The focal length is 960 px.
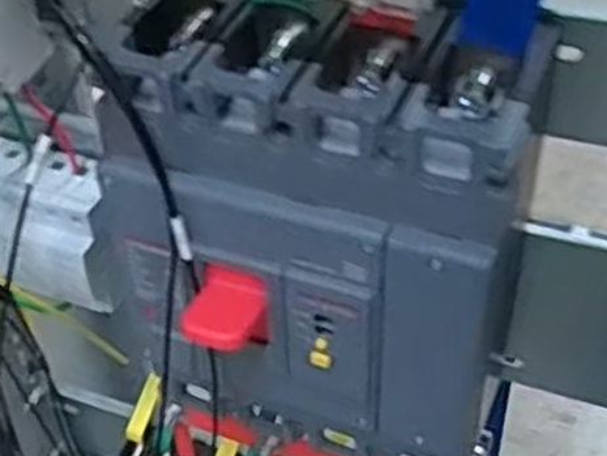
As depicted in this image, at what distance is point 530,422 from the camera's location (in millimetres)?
1537

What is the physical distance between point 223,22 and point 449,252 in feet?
0.507

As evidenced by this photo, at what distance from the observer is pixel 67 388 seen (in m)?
0.875

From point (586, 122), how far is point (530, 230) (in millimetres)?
74

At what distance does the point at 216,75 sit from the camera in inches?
16.93

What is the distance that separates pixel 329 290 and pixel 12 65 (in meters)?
0.228

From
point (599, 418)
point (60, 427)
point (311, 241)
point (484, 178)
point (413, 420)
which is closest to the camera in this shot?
point (484, 178)

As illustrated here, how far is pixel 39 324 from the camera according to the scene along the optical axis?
3.001 ft

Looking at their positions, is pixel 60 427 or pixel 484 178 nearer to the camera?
pixel 484 178

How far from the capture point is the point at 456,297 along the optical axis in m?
0.429

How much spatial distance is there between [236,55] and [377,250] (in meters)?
0.121

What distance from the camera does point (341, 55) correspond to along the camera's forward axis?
457mm

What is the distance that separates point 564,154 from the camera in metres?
2.012

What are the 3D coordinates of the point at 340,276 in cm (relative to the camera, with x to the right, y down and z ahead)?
(1.7, 2.3, 45.1)

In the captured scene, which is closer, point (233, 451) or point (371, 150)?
point (371, 150)

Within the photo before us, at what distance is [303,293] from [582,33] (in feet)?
0.570

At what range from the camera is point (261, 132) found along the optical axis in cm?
42.9

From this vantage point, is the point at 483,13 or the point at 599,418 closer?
the point at 483,13

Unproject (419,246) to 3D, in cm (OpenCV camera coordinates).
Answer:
(5.1, 0.8, 42.4)

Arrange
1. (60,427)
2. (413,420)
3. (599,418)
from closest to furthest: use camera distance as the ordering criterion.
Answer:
1. (413,420)
2. (60,427)
3. (599,418)

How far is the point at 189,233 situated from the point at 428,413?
15.5 centimetres

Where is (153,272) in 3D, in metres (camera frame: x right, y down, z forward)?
(-0.079, 0.023, 0.507)

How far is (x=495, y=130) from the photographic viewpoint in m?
0.388
